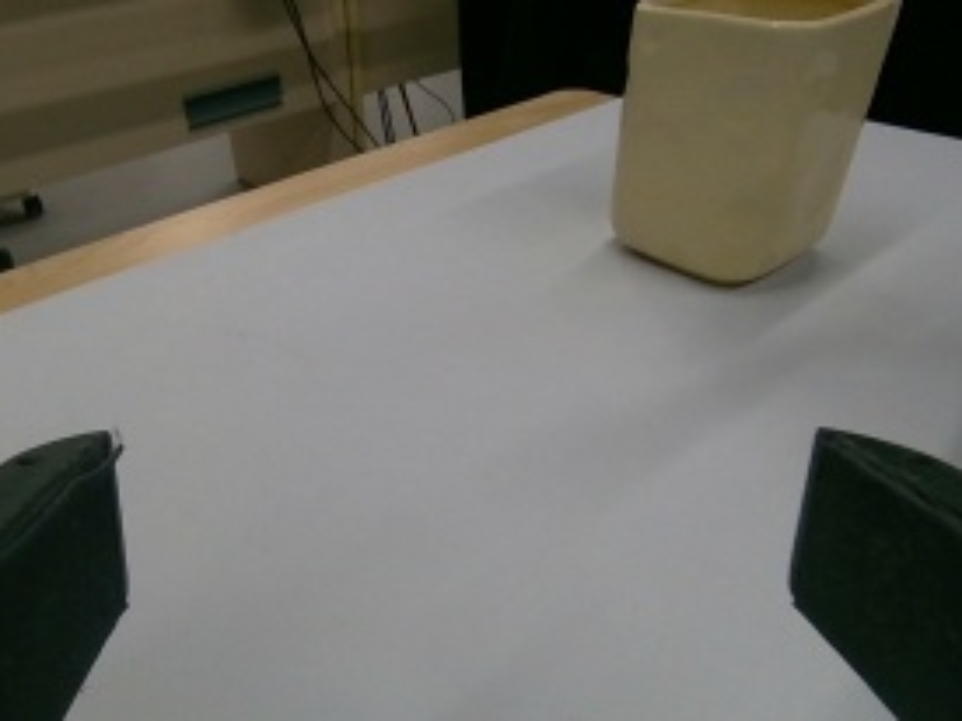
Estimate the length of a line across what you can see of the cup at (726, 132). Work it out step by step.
Physical size ≈ 9.9 cm
Edges: (620, 120), (856, 148)
Size in the image = √((856 − 620)² + (148 − 120)²) = 238 px
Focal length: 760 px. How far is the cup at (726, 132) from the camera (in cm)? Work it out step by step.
Distance from the camera = focal length × physical size / size in the image = 760 × 9.9 / 238 = 31.6 cm
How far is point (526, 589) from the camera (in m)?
0.216
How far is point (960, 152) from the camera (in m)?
0.445
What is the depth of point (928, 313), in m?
0.315
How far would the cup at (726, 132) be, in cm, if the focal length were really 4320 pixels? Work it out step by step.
Distance from the camera = focal length × physical size / size in the image = 4320 × 9.9 / 238 = 179.7 cm
